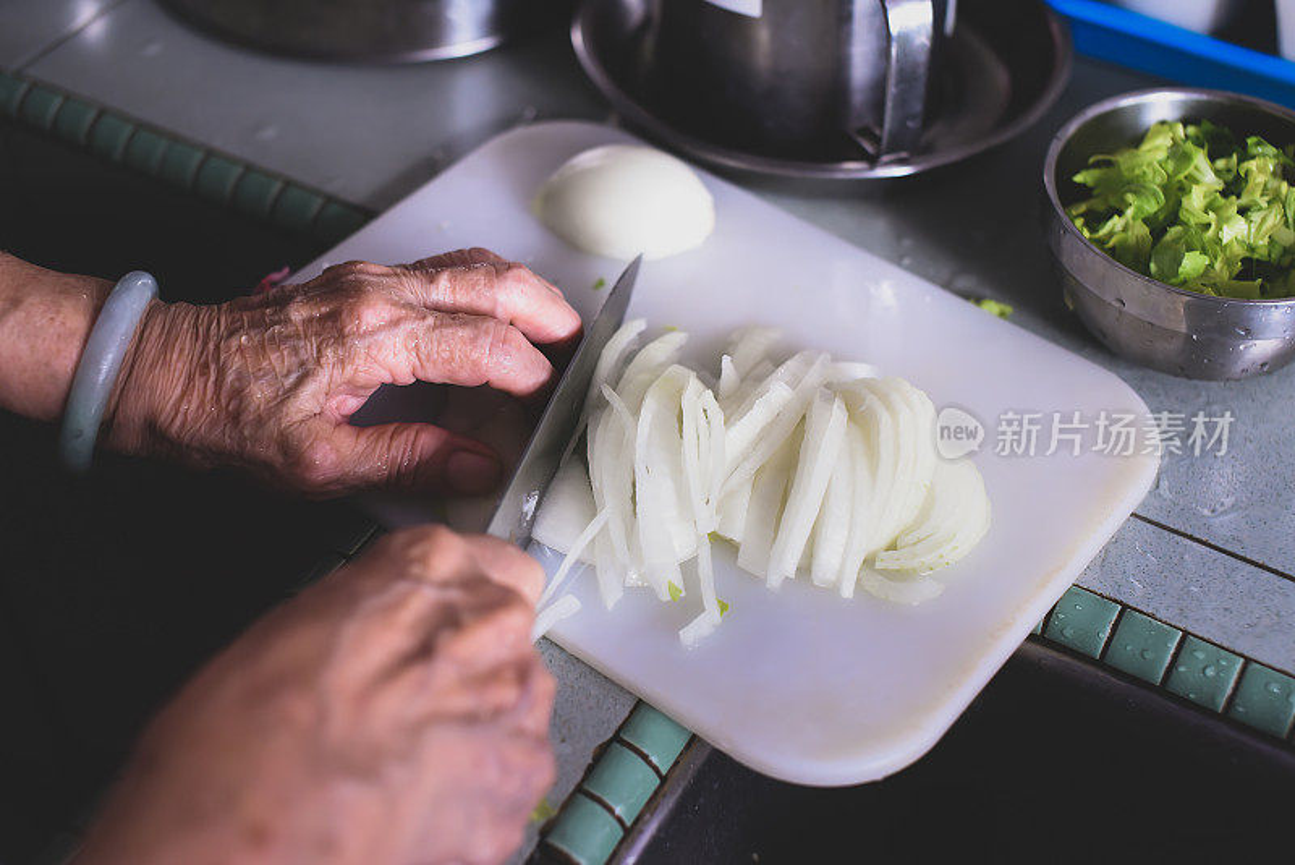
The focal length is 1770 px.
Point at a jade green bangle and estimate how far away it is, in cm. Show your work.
Position in the image: (102, 366)
Endpoints: (67, 465), (138, 271)
Apparent size = sqrt((138 - 67)^2 + (465 - 271)^2) = 207 px
True size: about 7.7 cm
Depth = focal length * true size / apparent size = 1770 * 7.7 / 207 = 65.8 cm
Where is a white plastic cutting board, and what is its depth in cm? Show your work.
Position in the image: (805, 634)
Endpoints: (494, 141), (993, 673)
Apparent size = sqrt((993 - 494)^2 + (673 - 141)^2) = 729 px
True size: about 28.0 cm
Depth = focal length * true size / apparent size = 1770 * 28.0 / 729 = 68.0 cm
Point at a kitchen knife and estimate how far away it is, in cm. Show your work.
Position in the image: (560, 418)
Endpoints: (505, 538), (638, 256)
Apparent size = sqrt((638 - 505)^2 + (538 - 256)^2) = 312 px
True size: about 11.7 cm
Depth = focal length * true size / apparent size = 1770 * 11.7 / 312 = 66.4 cm
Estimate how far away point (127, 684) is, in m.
0.651
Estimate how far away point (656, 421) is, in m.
0.665
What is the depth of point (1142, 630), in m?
0.662
